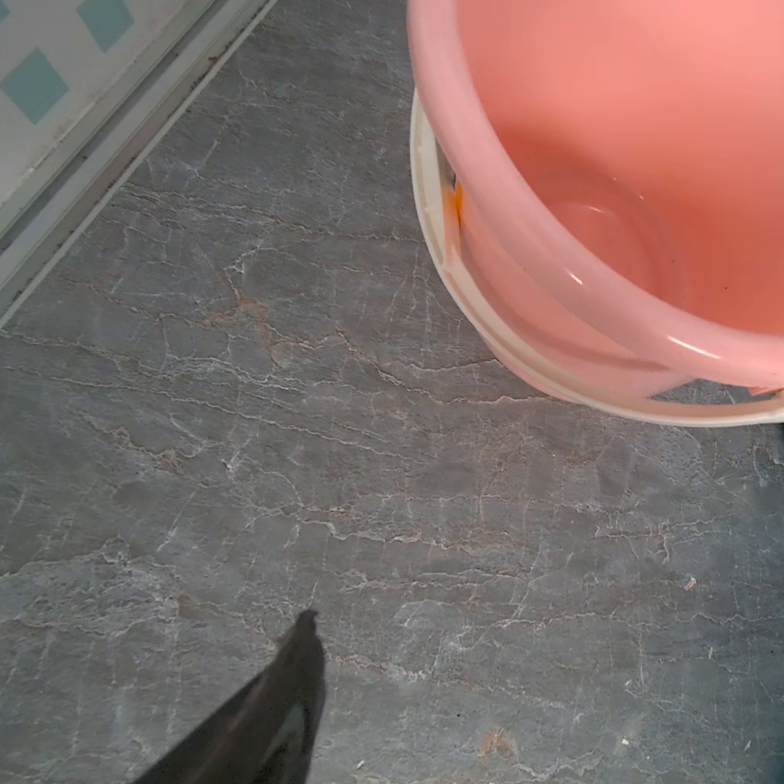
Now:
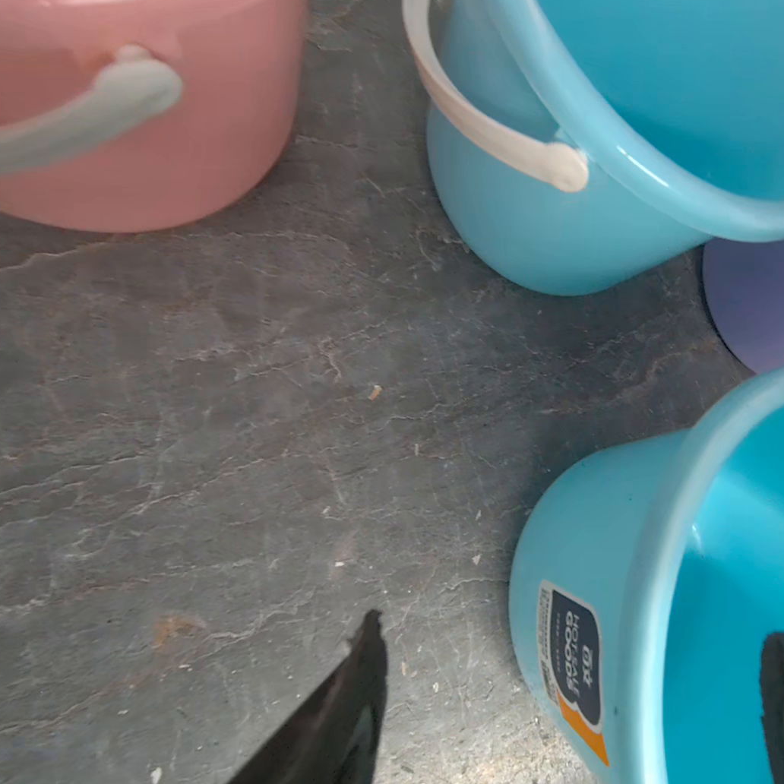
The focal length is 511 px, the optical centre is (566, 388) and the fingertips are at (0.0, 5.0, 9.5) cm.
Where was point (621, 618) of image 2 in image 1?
out of view
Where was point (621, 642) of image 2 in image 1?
out of view
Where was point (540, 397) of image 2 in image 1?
out of view
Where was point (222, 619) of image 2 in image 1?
[529, 753]
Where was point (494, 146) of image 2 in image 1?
out of view
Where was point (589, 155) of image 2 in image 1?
out of view
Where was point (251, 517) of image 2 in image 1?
[573, 664]
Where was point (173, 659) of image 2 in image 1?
[487, 774]
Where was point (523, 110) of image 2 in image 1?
out of view
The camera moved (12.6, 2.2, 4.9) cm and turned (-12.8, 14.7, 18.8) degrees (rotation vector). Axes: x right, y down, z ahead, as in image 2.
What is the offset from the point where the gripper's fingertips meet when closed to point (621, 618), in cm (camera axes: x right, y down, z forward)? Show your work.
Match in image 1: out of view, so can't triangulate
Depth by eye ≈ 15.8 cm
Right of the camera ≈ 1.7 cm
Down from the camera ≈ 6.7 cm
From the fingertips = (right, down, depth) − fingertips = (1.7, 6.7, 15.8) − (0.0, 5.0, 9.5) = (1.7, 1.7, 6.3) cm
Would the fingertips close on that exact spot? no
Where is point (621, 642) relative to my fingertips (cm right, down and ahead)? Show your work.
Match in image 1: out of view, so can't triangulate
Depth by eye ≈ 15.6 cm
Right of the camera ≈ 1.7 cm
Down from the camera ≈ 7.3 cm
From the fingertips = (right, down, depth) − fingertips = (1.7, 7.3, 15.6) − (0.0, 5.0, 9.5) = (1.7, 2.3, 6.1) cm
Would the fingertips close on that exact spot? no
